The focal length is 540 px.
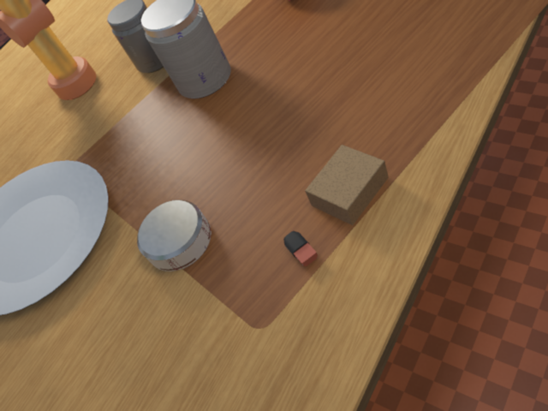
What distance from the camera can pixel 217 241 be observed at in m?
0.65

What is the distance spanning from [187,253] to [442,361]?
0.69 metres

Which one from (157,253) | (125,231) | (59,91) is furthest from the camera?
(59,91)

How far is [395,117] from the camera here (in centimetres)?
67.4

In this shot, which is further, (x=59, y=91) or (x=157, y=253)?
(x=59, y=91)

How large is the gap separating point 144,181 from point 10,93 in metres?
0.43

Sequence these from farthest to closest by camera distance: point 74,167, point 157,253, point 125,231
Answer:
point 74,167 > point 125,231 > point 157,253

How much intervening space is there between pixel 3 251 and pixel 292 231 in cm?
42.4

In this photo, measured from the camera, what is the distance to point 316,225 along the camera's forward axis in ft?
2.03

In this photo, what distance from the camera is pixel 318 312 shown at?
55.5 centimetres

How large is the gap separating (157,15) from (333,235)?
0.39 metres

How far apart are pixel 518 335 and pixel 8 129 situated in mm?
1025

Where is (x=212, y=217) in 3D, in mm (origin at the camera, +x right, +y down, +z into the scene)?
(-76, 14, 674)

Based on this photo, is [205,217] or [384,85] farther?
[384,85]

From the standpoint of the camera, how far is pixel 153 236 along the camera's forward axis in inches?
25.13

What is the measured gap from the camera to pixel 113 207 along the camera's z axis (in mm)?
740

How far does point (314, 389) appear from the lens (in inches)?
20.13

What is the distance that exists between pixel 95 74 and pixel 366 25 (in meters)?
0.47

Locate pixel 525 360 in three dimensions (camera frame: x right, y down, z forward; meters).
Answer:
(0.483, 0.297, 1.041)

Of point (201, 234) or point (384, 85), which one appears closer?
point (201, 234)

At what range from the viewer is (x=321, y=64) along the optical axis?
776 millimetres

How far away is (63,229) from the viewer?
2.427ft

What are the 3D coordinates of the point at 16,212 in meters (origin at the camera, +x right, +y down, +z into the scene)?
(-0.376, 0.011, 0.792)
